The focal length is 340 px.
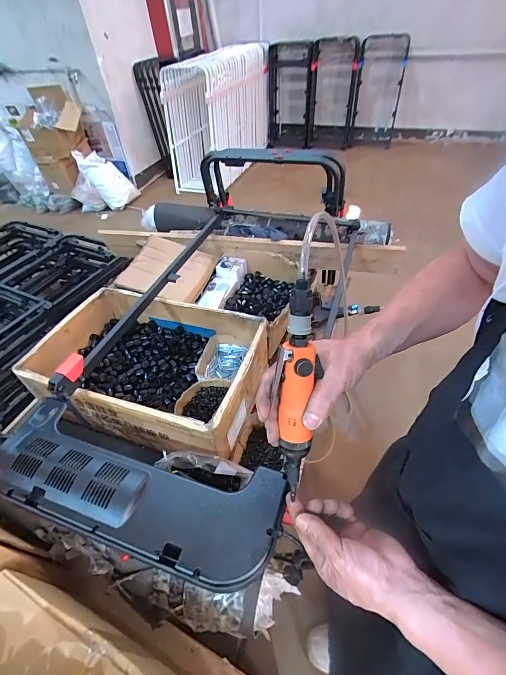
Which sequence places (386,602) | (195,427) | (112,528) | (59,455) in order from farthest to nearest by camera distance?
1. (195,427)
2. (59,455)
3. (112,528)
4. (386,602)

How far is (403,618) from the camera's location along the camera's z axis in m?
0.335

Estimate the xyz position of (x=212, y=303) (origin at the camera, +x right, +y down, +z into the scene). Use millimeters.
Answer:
(-130, -110, 1080)

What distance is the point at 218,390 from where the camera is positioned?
847mm

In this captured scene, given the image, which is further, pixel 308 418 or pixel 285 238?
pixel 285 238

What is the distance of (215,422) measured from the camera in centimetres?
64.9

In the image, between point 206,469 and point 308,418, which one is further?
point 206,469

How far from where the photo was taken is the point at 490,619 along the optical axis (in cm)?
32.0

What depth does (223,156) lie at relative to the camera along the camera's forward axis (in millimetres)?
1164

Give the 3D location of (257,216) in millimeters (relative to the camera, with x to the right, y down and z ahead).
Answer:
(17, -440, 1216)

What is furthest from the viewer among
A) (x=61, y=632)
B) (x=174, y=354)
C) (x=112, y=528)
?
(x=174, y=354)

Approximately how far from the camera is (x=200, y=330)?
98.4cm

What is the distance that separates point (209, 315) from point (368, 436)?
105.3cm

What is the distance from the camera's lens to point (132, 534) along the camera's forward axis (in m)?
0.473

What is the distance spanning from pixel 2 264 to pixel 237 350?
7.462 feet

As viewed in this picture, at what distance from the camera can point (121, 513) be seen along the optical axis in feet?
1.610

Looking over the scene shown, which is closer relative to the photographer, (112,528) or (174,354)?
(112,528)

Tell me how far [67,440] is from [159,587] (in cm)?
27.5

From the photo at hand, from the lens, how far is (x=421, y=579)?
1.176ft

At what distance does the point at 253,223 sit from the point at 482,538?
111.4cm

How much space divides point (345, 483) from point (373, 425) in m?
0.294

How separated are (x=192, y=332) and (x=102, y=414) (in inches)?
13.61

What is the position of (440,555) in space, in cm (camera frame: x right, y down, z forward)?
(20.4, 23.6, 36.3)
